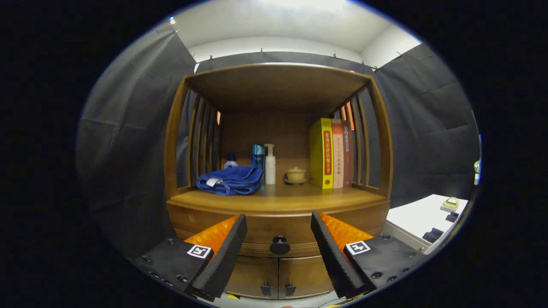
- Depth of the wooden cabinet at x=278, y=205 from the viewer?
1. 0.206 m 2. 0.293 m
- 2
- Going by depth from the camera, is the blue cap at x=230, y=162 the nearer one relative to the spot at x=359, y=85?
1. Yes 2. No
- 2
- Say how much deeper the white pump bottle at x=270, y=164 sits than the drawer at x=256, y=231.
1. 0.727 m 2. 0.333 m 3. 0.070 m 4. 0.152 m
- 2
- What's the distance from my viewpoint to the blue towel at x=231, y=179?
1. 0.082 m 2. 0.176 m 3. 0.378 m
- 3
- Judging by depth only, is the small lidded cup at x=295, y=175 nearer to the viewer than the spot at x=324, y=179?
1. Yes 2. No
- 2
